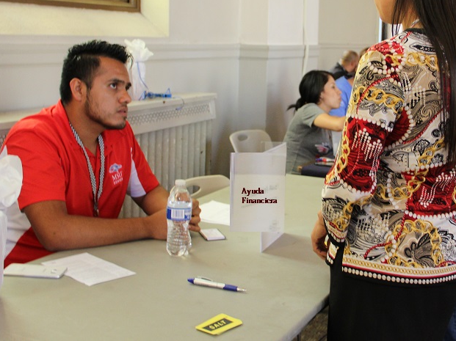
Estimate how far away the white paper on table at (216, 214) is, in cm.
225.0
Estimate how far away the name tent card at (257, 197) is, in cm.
178.4
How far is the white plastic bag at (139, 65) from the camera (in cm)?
323.8
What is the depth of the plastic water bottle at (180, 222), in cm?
182.9
